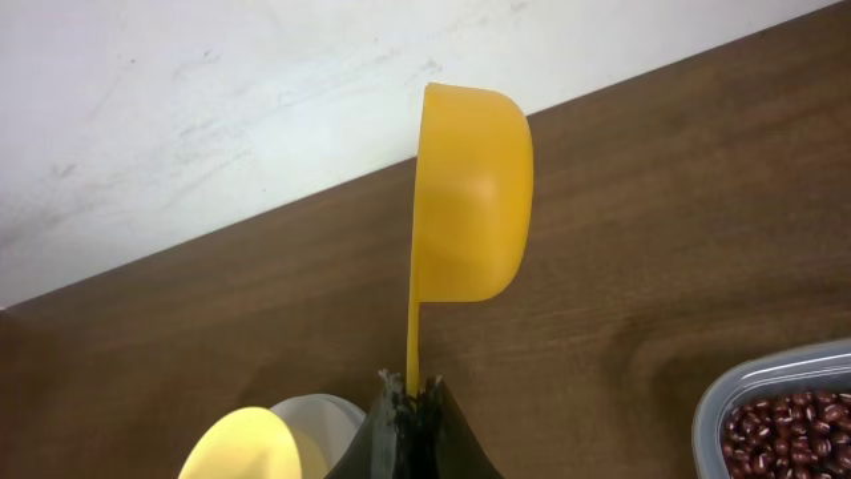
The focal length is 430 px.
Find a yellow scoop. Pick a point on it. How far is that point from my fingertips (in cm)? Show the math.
Where the fingertips would meet: at (421, 397), depth ≈ 9.5 cm
Yellow scoop: at (474, 159), depth ≈ 10.1 cm
Forward = object depth - fingertip depth = 10.1 - 9.5 = 0.6 cm
Right of the fingertips ≈ 1.2 cm
Down from the fingertips ≈ -5.4 cm
Distance = √(forward² + right² + down²) = √(0.6² + 1.2² + (-5.4)²) = 5.6 cm
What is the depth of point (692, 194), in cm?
33.0
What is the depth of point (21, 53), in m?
0.388
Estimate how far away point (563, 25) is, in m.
0.369
